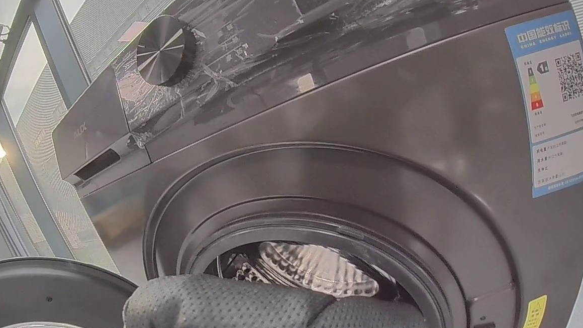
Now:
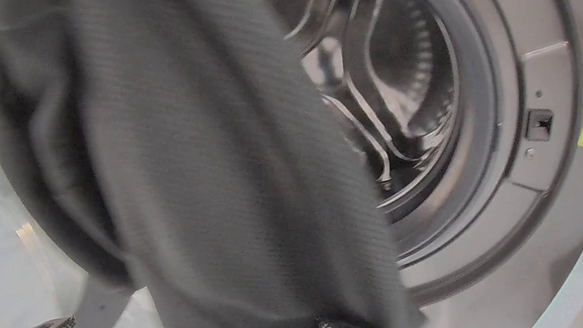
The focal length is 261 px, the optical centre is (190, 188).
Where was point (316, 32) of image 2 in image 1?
hidden
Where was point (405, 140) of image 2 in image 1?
hidden
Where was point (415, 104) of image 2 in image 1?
hidden
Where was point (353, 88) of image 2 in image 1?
hidden
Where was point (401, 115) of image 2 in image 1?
hidden
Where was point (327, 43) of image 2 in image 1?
hidden
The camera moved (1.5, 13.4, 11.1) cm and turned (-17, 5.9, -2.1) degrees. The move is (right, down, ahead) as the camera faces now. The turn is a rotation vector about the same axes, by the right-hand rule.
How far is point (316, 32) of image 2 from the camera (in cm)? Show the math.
Match in image 1: hidden, so can't triangulate
Depth by eye: about 35.3 cm
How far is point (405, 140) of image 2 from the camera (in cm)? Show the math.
Match in image 1: hidden, so can't triangulate
Depth by eye: about 38.0 cm
